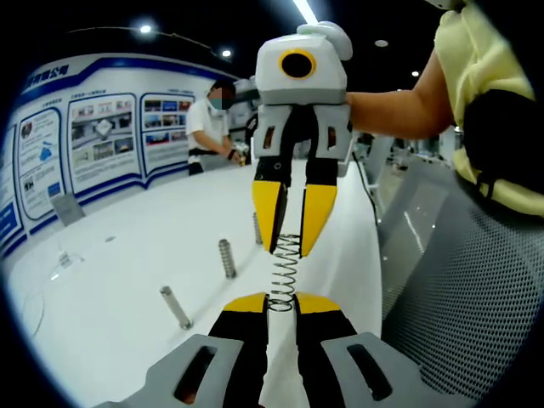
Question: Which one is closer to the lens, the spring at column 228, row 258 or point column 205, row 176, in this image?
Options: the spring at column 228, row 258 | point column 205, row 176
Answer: the spring at column 228, row 258

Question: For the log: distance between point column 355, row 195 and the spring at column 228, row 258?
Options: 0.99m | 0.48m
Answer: 0.48m

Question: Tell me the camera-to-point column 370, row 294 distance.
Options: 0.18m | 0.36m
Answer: 0.18m

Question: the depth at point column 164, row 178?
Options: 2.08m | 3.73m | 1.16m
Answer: 2.08m

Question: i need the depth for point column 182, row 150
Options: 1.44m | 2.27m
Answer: 2.27m

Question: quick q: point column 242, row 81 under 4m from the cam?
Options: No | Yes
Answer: Yes

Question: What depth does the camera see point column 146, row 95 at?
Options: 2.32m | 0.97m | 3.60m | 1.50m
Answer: 1.50m

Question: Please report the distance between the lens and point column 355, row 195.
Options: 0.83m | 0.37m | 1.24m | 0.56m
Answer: 0.56m

